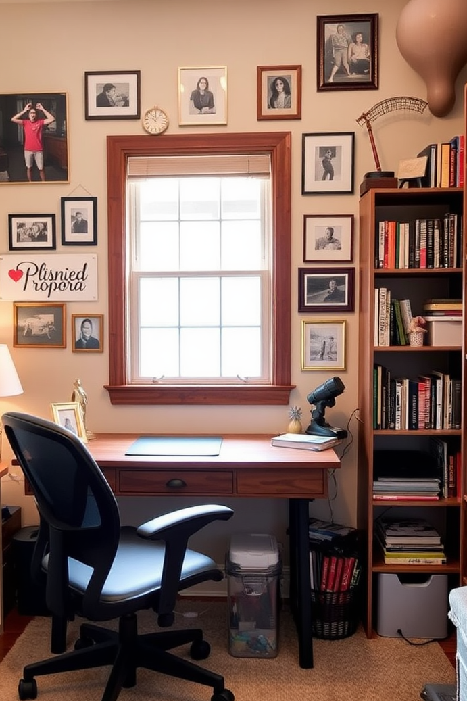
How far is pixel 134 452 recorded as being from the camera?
2.58 metres

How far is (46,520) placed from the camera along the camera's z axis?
2.00 m

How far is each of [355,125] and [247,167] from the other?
0.54 meters

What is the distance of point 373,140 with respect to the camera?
2896 mm

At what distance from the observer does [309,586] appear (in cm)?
248

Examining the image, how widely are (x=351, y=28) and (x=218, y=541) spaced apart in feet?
8.20

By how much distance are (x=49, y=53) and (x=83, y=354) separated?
146 centimetres

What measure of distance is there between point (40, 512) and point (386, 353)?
176 cm

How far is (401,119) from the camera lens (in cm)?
293

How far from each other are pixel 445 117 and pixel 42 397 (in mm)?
2331

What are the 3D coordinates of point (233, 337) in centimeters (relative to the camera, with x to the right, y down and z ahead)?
(0, -6, 310)

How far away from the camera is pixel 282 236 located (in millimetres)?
2962

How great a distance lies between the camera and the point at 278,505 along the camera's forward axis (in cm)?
302

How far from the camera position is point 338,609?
266cm

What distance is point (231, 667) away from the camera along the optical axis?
2.42 m

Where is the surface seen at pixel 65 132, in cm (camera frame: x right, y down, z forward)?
(-81, -106, 295)

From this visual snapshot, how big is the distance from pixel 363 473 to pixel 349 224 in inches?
45.4

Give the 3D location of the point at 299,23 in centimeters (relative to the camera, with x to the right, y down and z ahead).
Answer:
(30, -153, 292)
